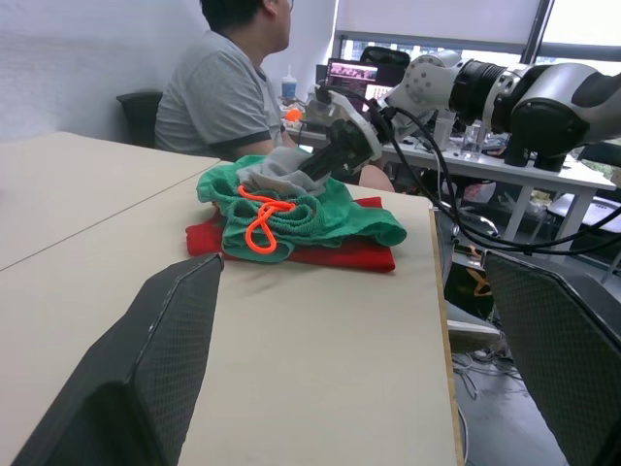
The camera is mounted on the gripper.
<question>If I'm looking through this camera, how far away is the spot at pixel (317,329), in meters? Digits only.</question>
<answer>0.302</answer>
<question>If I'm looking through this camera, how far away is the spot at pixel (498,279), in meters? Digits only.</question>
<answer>0.095</answer>
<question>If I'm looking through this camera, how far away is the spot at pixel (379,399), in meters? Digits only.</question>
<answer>0.245</answer>
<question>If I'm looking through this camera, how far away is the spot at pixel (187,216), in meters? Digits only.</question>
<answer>0.488</answer>
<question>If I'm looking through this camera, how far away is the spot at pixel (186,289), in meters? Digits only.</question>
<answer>0.077</answer>
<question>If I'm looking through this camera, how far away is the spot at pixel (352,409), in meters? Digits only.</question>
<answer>0.236</answer>
